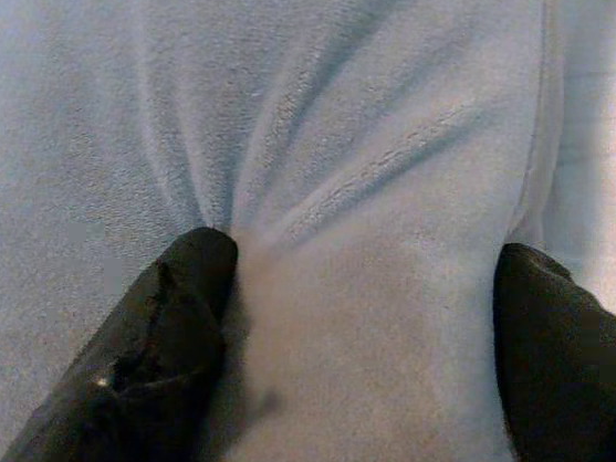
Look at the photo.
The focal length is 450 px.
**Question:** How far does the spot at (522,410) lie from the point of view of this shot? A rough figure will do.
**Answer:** Roughly 7 cm.

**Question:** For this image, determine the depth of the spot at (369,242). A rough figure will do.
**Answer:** Roughly 8 cm.

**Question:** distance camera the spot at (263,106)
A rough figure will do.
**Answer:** Roughly 10 cm.

